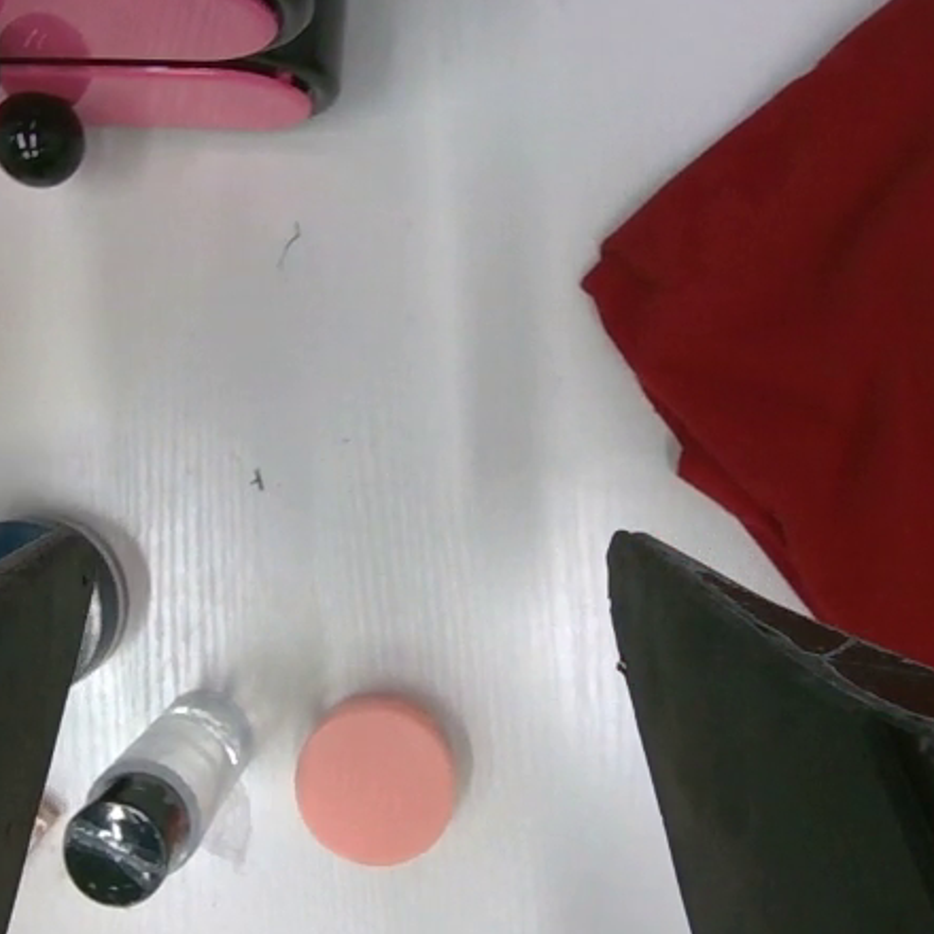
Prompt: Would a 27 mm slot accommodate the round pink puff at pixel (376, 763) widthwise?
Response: No

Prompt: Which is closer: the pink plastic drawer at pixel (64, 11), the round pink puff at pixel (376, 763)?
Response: The pink plastic drawer

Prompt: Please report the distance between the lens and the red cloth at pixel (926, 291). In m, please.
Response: 0.278 m

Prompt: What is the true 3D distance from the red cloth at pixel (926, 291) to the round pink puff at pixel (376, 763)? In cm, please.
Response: 22.9 cm

